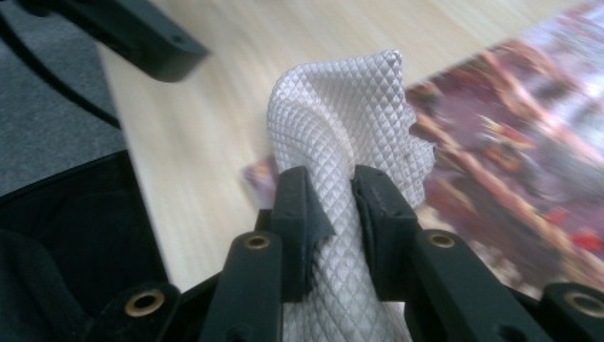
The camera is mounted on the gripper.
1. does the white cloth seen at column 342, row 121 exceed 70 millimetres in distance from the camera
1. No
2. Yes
2.
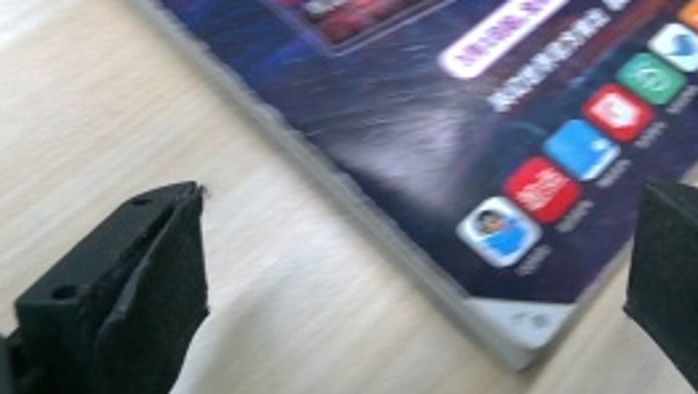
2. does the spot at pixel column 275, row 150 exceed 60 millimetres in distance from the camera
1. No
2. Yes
2.
